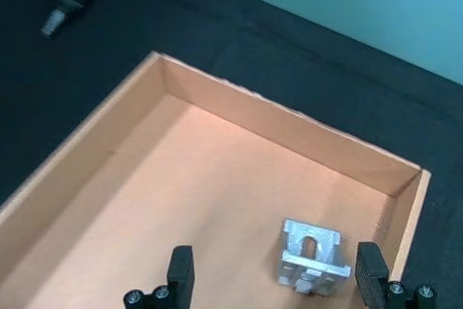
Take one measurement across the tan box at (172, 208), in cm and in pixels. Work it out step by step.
Real span ≈ 23.1 cm
Endpoints: (0, 208), (420, 208)
Span in the image = 420 - 0 = 420 px
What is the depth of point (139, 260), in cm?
24.0
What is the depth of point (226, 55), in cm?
35.1
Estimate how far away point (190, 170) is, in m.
0.279
